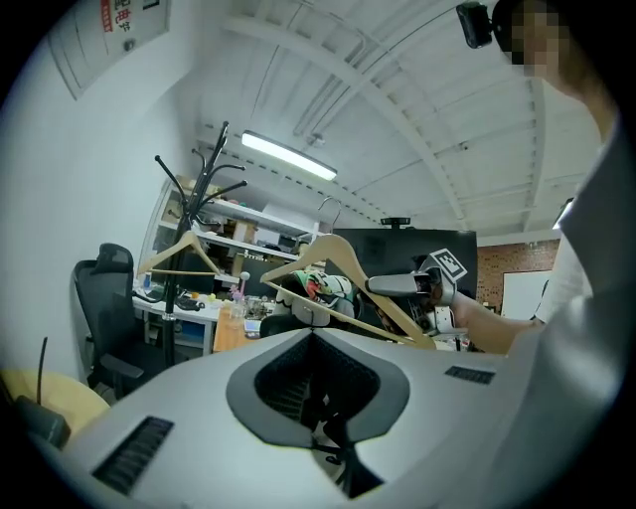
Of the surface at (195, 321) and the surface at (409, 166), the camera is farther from the surface at (409, 166).
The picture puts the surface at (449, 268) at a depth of 19.8 centimeters.
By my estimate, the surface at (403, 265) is 102.6 centimeters from the camera.
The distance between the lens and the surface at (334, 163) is 208.4 centimeters.
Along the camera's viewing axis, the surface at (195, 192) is 45.9 centimeters out.
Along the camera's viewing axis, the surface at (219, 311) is 112.9 centimeters out.
